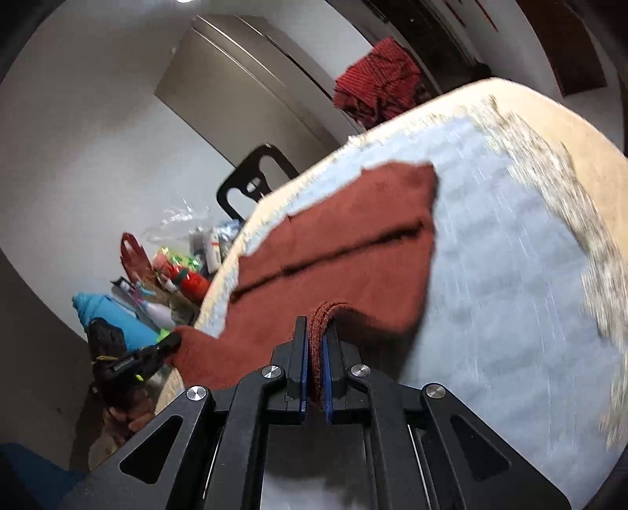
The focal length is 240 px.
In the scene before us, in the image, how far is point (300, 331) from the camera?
0.348 feet

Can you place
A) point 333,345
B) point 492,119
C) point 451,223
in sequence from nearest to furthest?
point 333,345
point 451,223
point 492,119

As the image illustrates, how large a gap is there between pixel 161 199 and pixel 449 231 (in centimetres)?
123.9

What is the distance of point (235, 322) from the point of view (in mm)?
363

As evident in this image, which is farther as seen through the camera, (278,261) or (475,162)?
(278,261)

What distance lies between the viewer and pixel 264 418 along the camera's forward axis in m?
0.06

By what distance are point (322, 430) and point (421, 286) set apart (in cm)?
14.0

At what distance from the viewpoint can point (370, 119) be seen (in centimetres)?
98.0

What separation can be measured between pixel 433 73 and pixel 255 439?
3712 millimetres

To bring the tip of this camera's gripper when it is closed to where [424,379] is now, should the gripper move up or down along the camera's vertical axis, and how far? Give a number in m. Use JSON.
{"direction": "down", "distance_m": 0.041}

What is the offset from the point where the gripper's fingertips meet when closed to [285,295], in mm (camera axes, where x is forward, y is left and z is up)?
(184, 37, -6)

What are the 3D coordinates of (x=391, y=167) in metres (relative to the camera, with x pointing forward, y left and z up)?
(0.316, -0.115, 0.138)

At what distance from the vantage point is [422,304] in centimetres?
17.4

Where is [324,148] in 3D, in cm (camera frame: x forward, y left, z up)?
(115.7, -6.1, 59.6)

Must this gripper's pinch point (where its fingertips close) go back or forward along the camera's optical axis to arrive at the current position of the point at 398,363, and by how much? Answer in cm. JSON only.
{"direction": "forward", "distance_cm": 2.9}

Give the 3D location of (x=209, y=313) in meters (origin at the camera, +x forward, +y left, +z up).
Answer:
(0.506, 0.233, -0.113)

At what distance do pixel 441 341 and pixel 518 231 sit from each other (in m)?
0.11

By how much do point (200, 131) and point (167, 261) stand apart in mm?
895

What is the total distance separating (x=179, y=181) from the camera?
1107 millimetres

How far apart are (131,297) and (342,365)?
37.59 inches

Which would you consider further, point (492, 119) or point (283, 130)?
point (283, 130)

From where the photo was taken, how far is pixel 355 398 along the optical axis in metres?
0.07

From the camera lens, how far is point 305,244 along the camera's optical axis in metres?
0.35

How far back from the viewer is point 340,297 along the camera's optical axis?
236 mm

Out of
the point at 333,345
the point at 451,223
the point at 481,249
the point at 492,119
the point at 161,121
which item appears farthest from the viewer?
the point at 161,121

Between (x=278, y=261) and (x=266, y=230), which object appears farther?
(x=266, y=230)

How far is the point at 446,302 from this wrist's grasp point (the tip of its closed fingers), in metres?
0.10
